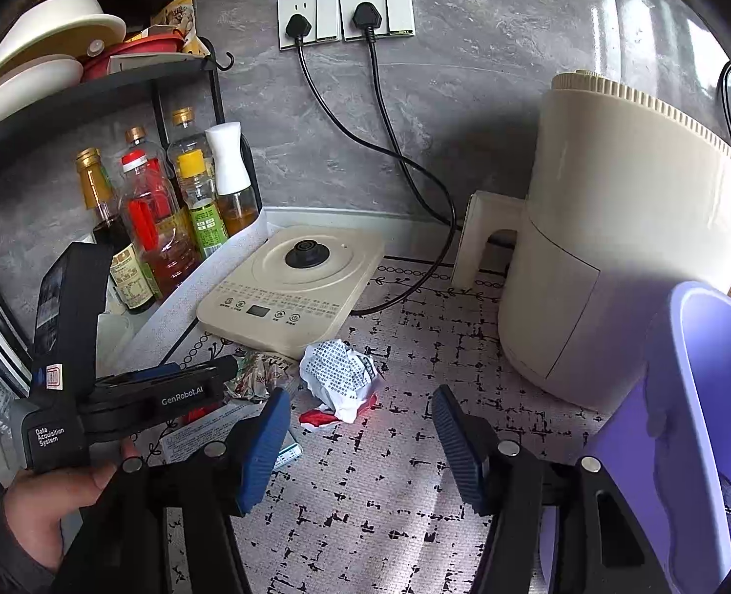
Operator: Please tell me the depth of point (423, 333) as seen from the camera. In millimeters, please. Spell it out.
Robot: Three hundred one millimetres
Operator: The patterned tabletop at pixel (385, 491) — depth? In millimeters, please. Spell it out.
Robot: One hundred eighty millimetres
Operator: How far into the scene is point (469, 151), counting from the camera? In millimeters, please. Spell it out.
Robot: Three hundred twenty-five millimetres
Operator: Order point (577, 416) and point (499, 278) by distance to the camera: which is closest?
Robot: Point (577, 416)
Operator: Tell me how far into the scene the crumpled white wrapper at pixel (341, 374) sits, measured from the camera. In millimeters, please. Spell it out.
Robot: Two hundred one millimetres
Operator: Say the depth of point (194, 174). In millimeters, please. Spell it out.
Robot: Three hundred twenty-one millimetres
Operator: Depth estimate for point (562, 383), please. In millimeters, please. Spell it out.
Robot: Two hundred five millimetres
Operator: Please verify whether the lens is less than 300 millimetres from point (323, 545). Write 1 for yes and 0 for no.
Robot: 1
